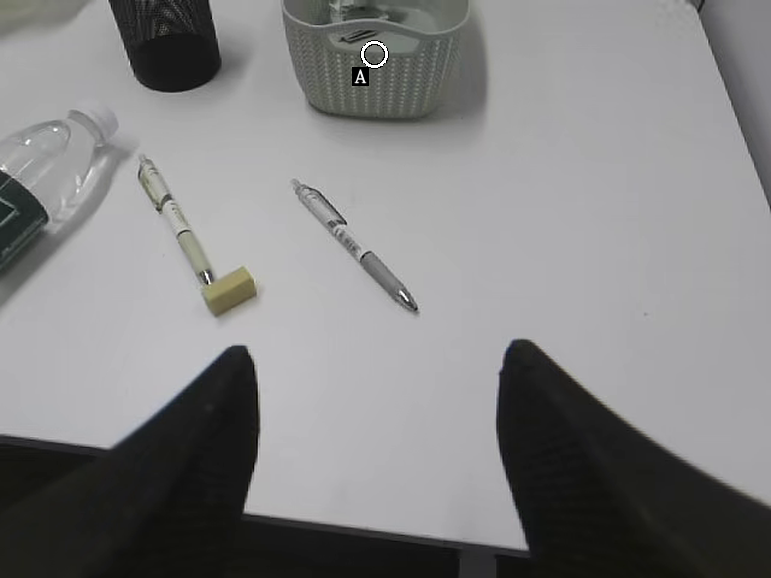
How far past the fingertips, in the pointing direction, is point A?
Around 36.3 cm.
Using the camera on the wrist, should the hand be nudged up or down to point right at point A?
Up.
